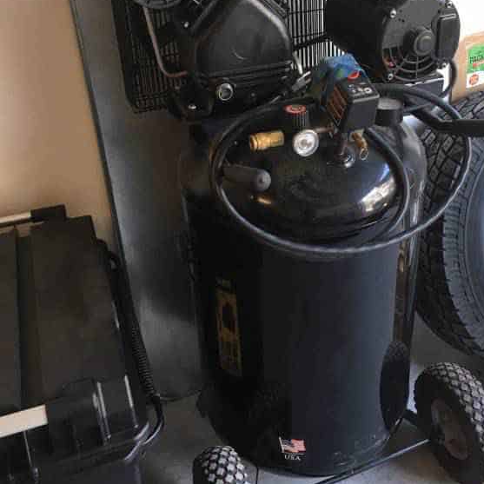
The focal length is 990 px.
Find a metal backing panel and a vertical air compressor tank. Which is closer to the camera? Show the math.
Metal backing panel: at (156, 132), depth ~ 200.3 cm
Vertical air compressor tank: at (305, 309), depth ~ 170.6 cm
Compare the depths: 170.6 < 200.3
Closer: vertical air compressor tank
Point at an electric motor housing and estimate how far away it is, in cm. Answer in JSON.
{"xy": [394, 18], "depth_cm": 168.6}
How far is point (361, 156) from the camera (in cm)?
164.6
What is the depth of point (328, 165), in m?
1.624
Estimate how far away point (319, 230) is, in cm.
161.4
